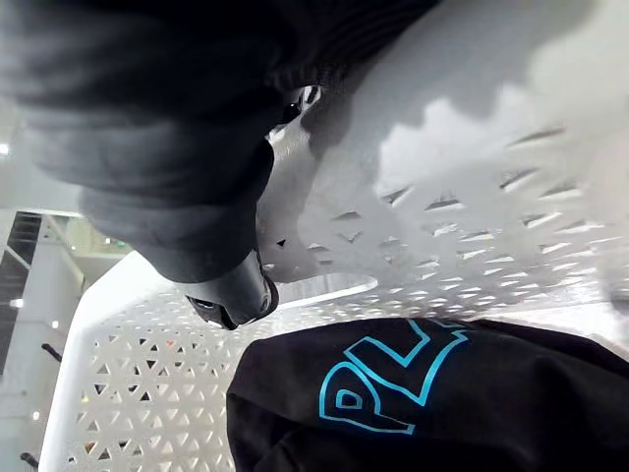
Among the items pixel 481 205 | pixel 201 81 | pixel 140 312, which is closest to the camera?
pixel 201 81

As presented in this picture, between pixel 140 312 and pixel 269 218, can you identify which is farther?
pixel 140 312

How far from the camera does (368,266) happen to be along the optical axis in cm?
9.9

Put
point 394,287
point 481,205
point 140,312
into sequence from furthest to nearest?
1. point 140,312
2. point 394,287
3. point 481,205

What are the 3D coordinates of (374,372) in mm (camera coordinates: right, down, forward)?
(31, 56, 131)

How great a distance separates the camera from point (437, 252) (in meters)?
0.091

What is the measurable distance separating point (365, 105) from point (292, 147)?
0.67 inches

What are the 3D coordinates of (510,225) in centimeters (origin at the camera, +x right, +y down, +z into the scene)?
(5.3, -0.5, 7.7)

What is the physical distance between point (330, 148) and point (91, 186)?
0.141 feet

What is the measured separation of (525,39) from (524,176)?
0.093ft

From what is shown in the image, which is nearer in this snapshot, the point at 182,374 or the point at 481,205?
the point at 481,205

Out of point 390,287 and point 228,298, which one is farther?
point 390,287

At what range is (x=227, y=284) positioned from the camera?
7.0 cm

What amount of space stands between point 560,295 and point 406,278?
2.98 inches

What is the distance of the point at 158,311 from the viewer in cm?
15.8

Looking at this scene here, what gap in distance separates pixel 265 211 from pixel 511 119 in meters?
0.053

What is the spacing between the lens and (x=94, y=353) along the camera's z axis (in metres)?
0.183

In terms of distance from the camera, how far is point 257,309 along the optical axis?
83 mm

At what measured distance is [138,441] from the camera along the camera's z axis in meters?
0.185

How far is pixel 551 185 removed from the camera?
63 mm

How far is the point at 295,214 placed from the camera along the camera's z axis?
74 mm

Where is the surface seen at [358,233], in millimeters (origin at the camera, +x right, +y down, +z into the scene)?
(14, -3, 80)
